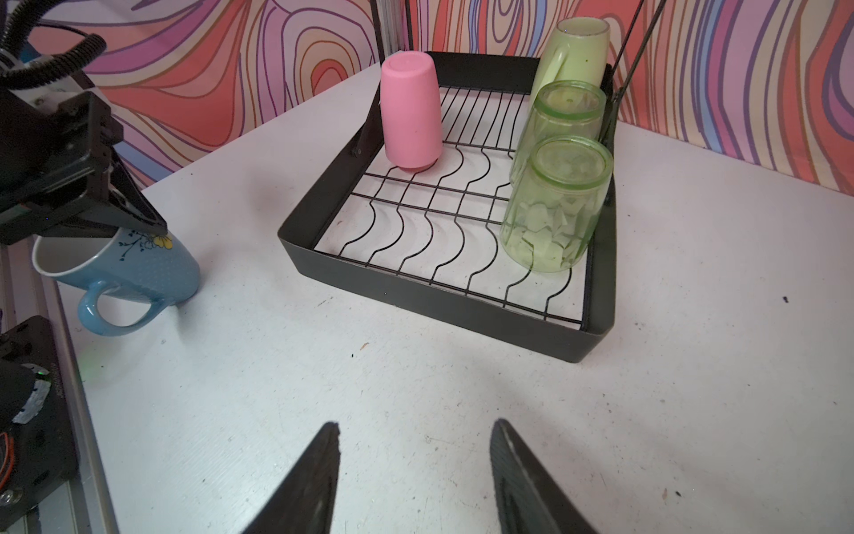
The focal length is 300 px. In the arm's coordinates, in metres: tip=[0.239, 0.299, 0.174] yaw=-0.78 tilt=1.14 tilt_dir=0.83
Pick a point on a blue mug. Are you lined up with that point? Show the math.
Blue mug: pixel (138, 273)
Going straight down, the gripper lands at: (426, 484)
Error right in the image ≈ -0.250 m
Error up in the image ≈ 0.146 m
Image right, in the arm's axes = (cos(yaw), sin(yaw)) = (cos(-0.78), sin(-0.78)) = (0.711, -0.703)
Image up, in the arm's axes = (-sin(yaw), cos(yaw)) = (0.703, 0.711)
Move = error right × image right + error up × image up = -0.250 × (0.711, -0.703) + 0.146 × (0.703, 0.711) = (-0.075, 0.280) m
New position = tip + move = (0.239, 0.299) + (-0.075, 0.280) = (0.164, 0.579) m
Length of the move = √((-0.075)² + 0.280²) = 0.290 m
Lined up (within 0.02 m)? 0.290 ≥ 0.02, so no
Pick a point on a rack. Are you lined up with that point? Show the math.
Rack: pixel (415, 296)
Going straight down, the gripper lands at: (426, 484)
Error right in the image ≈ -0.003 m
Error up in the image ≈ 0.118 m
Image right, in the arm's axes = (cos(yaw), sin(yaw)) = (cos(-0.78), sin(-0.78)) = (0.711, -0.703)
Image up, in the arm's axes = (-sin(yaw), cos(yaw)) = (0.703, 0.711)
Move = error right × image right + error up × image up = -0.003 × (0.711, -0.703) + 0.118 × (0.703, 0.711) = (0.081, 0.086) m
New position = tip + move = (0.239, 0.299) + (0.081, 0.086) = (0.320, 0.385) m
Length of the move = √(0.081² + 0.086²) = 0.118 m
Lined up (within 0.02 m)? 0.118 ≥ 0.02, so no
